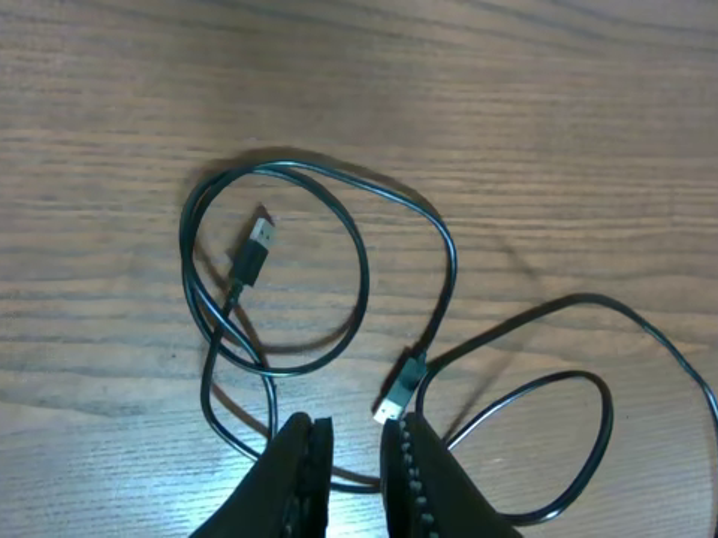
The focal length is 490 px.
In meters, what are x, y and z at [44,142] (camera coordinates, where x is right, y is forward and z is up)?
(-0.149, 0.228, 0.060)

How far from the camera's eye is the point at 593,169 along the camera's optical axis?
0.300 m

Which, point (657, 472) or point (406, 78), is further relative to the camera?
point (657, 472)

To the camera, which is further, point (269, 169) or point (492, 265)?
point (492, 265)

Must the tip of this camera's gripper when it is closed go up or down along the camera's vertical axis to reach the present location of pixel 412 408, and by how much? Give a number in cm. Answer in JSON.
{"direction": "down", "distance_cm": 4.6}

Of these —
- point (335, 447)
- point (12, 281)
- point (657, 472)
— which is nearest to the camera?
point (12, 281)

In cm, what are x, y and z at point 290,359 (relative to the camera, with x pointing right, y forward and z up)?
(-3.6, 26.0, -4.8)

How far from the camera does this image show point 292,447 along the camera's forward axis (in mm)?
77

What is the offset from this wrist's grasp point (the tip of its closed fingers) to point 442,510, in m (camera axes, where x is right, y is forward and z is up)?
(0.012, -0.035, 0.004)

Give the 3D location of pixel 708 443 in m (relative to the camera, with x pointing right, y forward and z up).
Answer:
(0.240, 0.331, -0.120)

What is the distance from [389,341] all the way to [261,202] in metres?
0.103

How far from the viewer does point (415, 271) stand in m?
0.274

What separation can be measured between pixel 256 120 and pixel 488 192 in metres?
0.136

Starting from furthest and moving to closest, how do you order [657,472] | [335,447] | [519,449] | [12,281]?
[657,472] > [519,449] > [335,447] > [12,281]

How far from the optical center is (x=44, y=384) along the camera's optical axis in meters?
0.232

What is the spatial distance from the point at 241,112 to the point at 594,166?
213 millimetres

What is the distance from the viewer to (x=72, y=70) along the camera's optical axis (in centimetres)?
22.9

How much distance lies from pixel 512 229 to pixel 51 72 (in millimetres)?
253

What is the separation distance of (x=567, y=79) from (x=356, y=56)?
0.131 m

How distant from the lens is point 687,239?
1.046 feet

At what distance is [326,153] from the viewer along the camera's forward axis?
0.260m

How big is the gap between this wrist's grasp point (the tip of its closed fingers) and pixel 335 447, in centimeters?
18.5

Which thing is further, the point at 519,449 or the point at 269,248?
the point at 519,449

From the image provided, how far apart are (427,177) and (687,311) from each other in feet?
0.666

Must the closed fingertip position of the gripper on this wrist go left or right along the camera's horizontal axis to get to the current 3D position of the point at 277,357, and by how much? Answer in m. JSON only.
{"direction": "left", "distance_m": 0.042}

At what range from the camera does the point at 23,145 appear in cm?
22.6

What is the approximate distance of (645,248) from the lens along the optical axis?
311 millimetres
